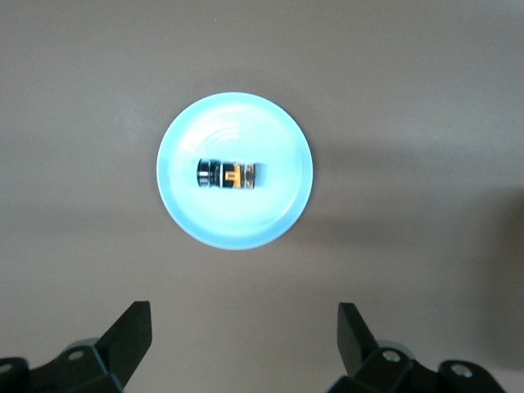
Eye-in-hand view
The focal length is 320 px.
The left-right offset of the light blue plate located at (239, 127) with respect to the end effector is 2 centimetres to the left.
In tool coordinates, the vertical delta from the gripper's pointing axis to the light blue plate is 13 centimetres up.
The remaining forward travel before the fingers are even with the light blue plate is 22 centimetres.
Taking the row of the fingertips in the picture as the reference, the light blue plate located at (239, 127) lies above it.
